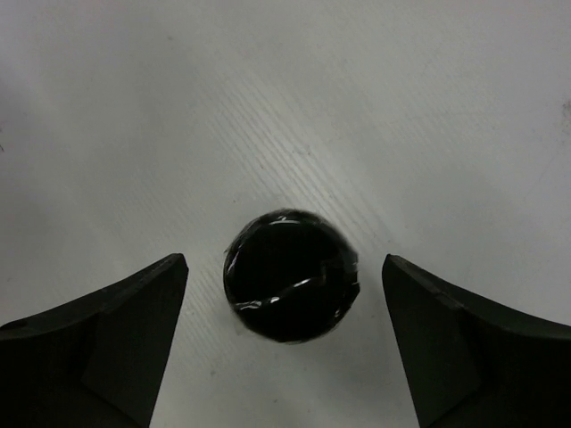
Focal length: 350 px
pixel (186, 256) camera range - 8 inches.
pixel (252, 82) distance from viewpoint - 9 inches.
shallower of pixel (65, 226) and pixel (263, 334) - Pixel (263, 334).
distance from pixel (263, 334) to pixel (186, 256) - 5 inches.
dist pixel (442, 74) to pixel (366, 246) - 5 inches.
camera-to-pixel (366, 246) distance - 8 inches.
